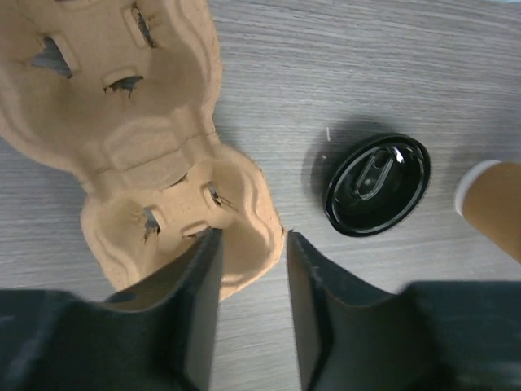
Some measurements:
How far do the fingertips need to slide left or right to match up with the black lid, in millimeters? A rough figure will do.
Right by 99 mm.
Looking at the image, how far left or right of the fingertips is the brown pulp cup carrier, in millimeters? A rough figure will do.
Left by 54 mm.
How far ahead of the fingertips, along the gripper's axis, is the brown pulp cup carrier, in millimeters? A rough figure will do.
36 mm.
